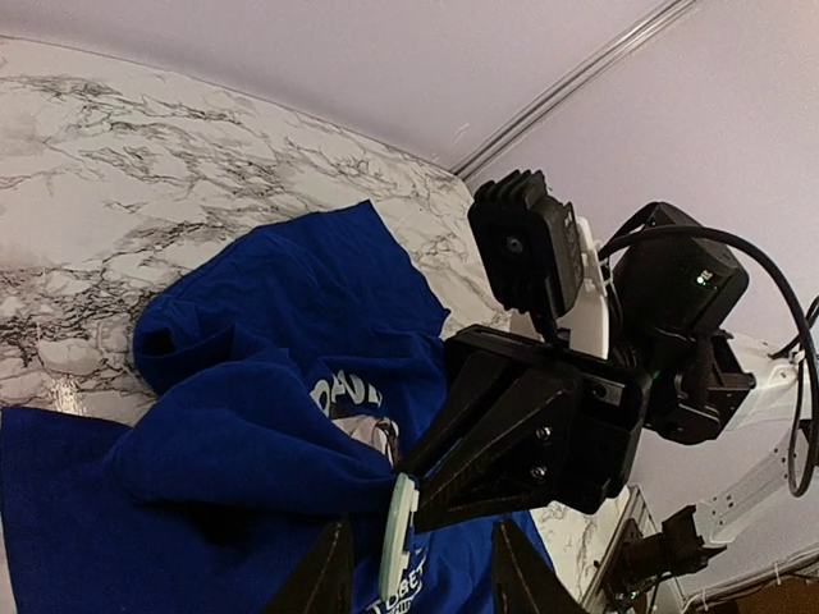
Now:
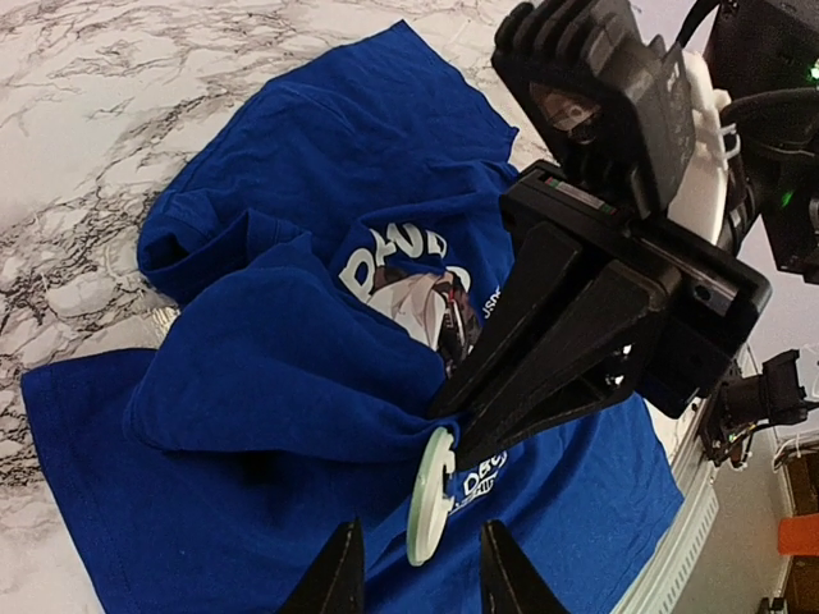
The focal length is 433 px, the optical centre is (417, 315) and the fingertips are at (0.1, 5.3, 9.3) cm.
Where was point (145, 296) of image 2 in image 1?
[126, 377]
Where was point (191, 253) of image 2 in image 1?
[177, 351]
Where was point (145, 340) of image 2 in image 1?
[119, 416]
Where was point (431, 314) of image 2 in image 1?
[378, 443]
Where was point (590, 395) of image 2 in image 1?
[519, 488]
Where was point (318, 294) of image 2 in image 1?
[298, 386]
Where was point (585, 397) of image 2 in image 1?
[515, 489]
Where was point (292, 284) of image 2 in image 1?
[277, 375]
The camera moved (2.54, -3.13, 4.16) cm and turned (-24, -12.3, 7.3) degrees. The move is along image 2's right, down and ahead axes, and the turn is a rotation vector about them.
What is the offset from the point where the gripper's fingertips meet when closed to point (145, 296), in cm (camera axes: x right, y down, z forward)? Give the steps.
Same point in image 1: (126, 377)
Lens distortion: significant, but it mostly cancels in the depth
With the camera's turn undone = (126, 377) rotated by (24, 12.3, -7.3) degrees = (241, 223)
Disparity in x = 241 - 145 = 96 px
Pixels from centre = 241 - 417 = -176 px
Depth = (focal length * move right - pixels from centre * move ahead) / disparity = (433 * 2.54 - (-176) * 4.16) / 96 = (1099.82 - (-732.16)) / 96 = 1831.98 / 96 = 19.1 cm
Right of the camera ≈ -13.9 cm
Down from the camera ≈ -1.0 cm
From the fingertips = (right, down, depth) - fingertips = (-13.9, -1.0, 19.1) - (0.1, 5.3, 9.3) = (-14.0, -6.3, 9.8) cm
Between the fingers? no
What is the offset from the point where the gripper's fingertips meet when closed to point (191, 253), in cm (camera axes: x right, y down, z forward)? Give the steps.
Same point in image 1: (177, 351)
Lens distortion: significant, but it mostly cancels in the depth
With the camera's turn undone = (177, 351) rotated by (24, 12.3, -7.3) degrees = (276, 193)
Disparity in x = 276 - 191 = 85 px
Pixels from centre = 276 - 417 = -141 px
Depth = (focal length * move right - pixels from centre * move ahead) / disparity = (433 * 2.54 - (-141) * 4.16) / 85 = (1099.82 - (-586.56)) / 85 = 1686.38 / 85 = 19.8 cm
Right of the camera ≈ -11.5 cm
Down from the camera ≈ -3.2 cm
From the fingertips = (right, down, depth) - fingertips = (-11.5, -3.2, 19.8) - (0.1, 5.3, 9.3) = (-11.6, -8.5, 10.5) cm
Between the fingers? no
